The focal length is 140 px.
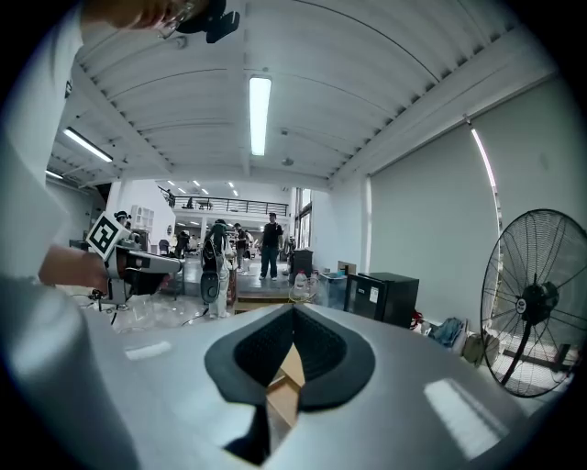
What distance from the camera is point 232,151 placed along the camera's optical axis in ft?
7.084

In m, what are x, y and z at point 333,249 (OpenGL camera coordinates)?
(0.875, -0.385, -2.955)

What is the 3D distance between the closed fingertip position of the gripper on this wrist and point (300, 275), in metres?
2.842

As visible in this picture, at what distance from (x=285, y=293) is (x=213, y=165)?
10.385 feet

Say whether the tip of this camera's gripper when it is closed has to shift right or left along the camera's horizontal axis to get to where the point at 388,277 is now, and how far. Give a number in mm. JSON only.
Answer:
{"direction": "right", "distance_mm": 737}

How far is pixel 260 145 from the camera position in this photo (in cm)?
159.1

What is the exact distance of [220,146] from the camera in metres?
1.986

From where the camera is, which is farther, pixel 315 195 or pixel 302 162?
pixel 315 195

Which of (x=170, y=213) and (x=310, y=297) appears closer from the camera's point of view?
(x=310, y=297)

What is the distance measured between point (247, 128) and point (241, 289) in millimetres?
2953

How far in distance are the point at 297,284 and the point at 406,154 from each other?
2918 millimetres

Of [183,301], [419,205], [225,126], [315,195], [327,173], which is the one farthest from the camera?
[315,195]

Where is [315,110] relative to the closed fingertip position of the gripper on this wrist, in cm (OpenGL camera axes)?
(26.7, 151.7, -123.6)

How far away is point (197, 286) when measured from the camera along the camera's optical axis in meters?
2.465

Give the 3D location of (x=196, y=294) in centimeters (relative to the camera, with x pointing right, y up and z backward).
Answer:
(-205.4, -132.8, -243.3)

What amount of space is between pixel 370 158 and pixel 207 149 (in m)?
2.763

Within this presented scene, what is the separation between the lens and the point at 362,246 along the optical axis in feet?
6.778

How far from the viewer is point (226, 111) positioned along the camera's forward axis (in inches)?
51.64

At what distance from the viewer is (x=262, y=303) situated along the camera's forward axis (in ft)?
8.136

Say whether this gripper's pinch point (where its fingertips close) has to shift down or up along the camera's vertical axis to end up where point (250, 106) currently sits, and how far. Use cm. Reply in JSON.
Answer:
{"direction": "up", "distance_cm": 122.6}

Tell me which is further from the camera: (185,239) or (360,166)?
(185,239)

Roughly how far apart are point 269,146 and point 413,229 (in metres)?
2.436

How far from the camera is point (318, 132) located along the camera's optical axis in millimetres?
1724

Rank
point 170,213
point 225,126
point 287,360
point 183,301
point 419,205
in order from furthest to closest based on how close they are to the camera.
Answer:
point 170,213
point 183,301
point 225,126
point 419,205
point 287,360

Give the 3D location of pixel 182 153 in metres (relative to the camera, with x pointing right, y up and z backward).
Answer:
(-2.119, 1.495, -2.014)

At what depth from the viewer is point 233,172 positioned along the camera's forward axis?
8.830ft

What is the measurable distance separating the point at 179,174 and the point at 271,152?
2.128 m
